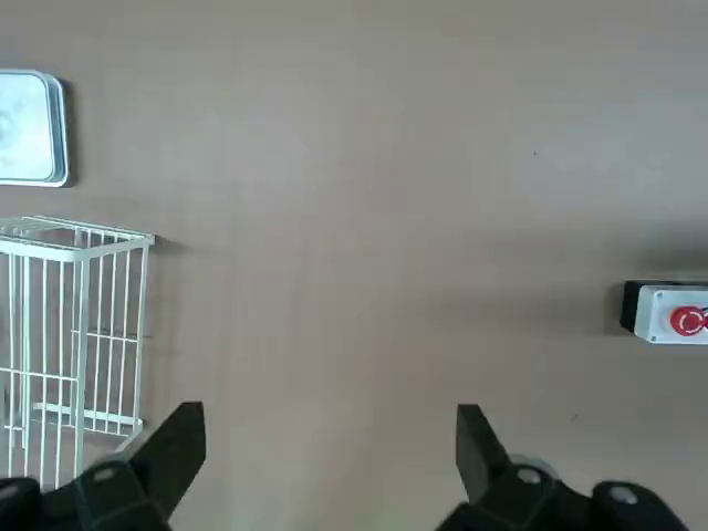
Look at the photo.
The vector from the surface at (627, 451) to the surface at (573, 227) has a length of thirty-six centimetres.
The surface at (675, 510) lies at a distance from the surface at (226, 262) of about seventy-nine centimetres.
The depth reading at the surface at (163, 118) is sixty centimetres.
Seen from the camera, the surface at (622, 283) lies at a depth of sixty-one centimetres.
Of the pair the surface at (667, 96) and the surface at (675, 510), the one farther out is the surface at (675, 510).
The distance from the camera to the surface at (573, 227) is sixty centimetres.
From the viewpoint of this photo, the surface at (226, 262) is sixty-three centimetres away.
